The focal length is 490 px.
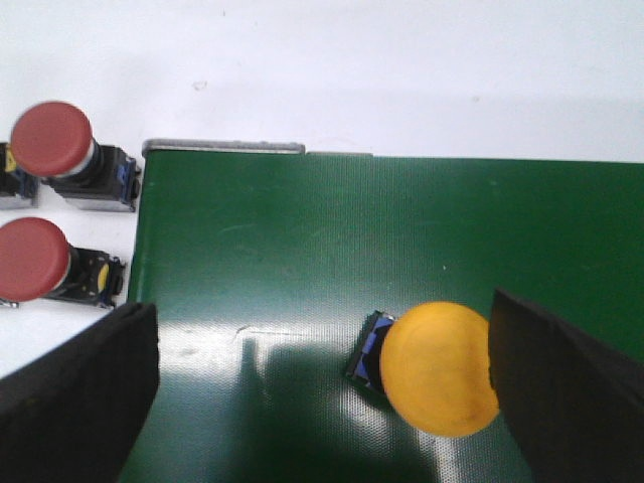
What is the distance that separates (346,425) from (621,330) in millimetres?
127

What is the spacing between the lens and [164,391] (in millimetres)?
211

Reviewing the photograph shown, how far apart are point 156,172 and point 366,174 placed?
0.331 ft

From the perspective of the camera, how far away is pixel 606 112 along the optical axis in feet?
1.057

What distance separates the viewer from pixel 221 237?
229 mm

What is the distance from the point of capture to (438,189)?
9.25 inches

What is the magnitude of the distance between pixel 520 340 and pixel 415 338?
0.036 m

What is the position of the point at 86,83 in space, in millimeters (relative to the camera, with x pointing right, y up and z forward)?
(-155, 89, 326)

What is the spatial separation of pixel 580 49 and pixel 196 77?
25.7 centimetres

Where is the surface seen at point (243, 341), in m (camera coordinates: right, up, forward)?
(-0.035, -0.054, 0.217)

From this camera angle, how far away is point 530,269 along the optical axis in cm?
22.5

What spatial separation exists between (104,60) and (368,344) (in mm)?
260

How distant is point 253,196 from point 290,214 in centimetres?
2.0

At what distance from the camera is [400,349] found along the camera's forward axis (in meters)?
0.135

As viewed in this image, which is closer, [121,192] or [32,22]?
[121,192]

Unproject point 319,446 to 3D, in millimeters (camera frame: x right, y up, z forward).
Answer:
(-1, -94, 205)

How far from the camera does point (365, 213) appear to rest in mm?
232

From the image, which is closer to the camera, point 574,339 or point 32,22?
point 574,339

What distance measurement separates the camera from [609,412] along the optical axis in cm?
7.6

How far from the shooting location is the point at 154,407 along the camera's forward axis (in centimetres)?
20.9

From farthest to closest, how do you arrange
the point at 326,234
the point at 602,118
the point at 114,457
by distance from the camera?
the point at 602,118
the point at 326,234
the point at 114,457

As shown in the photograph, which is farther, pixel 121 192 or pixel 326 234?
pixel 121 192

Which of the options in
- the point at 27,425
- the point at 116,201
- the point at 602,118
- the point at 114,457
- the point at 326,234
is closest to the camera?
the point at 27,425
